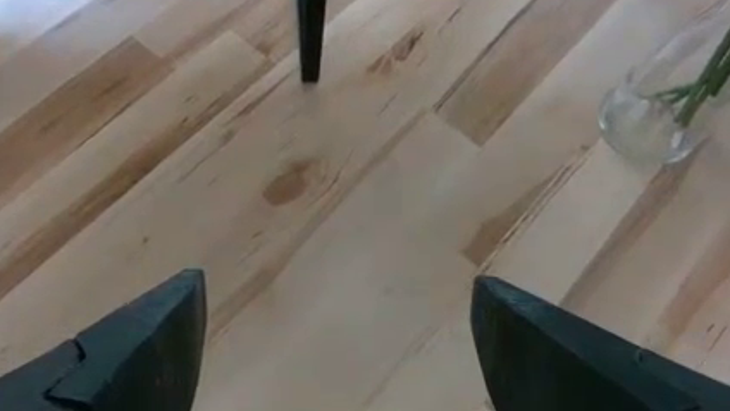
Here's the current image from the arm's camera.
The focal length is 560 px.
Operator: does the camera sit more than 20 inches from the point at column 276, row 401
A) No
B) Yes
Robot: A
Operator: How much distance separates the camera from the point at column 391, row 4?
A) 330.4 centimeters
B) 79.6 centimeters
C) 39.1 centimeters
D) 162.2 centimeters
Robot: C
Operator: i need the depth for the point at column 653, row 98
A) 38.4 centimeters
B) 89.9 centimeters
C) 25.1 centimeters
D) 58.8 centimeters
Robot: A
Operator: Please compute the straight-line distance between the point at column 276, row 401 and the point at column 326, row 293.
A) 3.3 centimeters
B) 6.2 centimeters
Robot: B
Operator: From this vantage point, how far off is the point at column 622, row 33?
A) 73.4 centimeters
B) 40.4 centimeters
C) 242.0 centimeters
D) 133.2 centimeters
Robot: B
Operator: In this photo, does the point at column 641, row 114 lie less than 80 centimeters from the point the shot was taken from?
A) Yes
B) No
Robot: A
